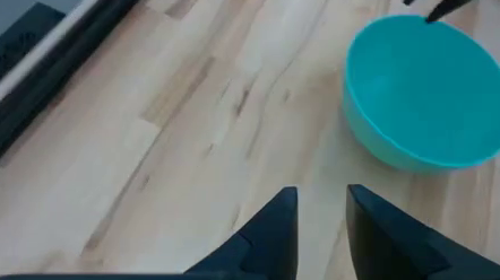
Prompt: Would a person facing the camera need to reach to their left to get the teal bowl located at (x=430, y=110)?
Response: yes

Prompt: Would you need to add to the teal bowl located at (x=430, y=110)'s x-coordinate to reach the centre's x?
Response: no

